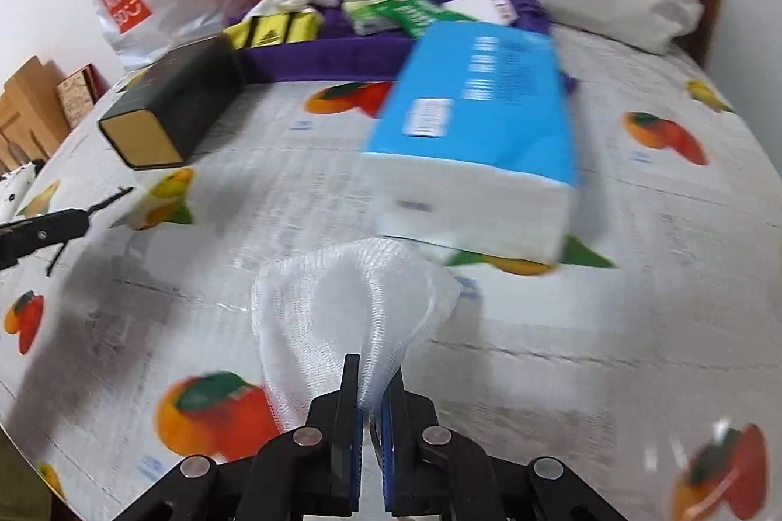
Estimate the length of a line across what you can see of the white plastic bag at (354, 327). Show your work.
Physical size ≈ 8.2 cm
Endpoints: (259, 349), (453, 306)
Apparent size = sqrt((453 - 259)^2 + (349 - 306)^2) = 199 px
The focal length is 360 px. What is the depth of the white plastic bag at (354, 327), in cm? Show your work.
Distance from the camera = focal length * physical size / apparent size = 360 * 8.2 / 199 = 14.8 cm
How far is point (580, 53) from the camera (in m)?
0.267
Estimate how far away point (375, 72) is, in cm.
25.9
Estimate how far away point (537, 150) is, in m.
0.124
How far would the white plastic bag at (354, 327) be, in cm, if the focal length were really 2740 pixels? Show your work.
Distance from the camera = focal length * physical size / apparent size = 2740 * 8.2 / 199 = 112.9 cm
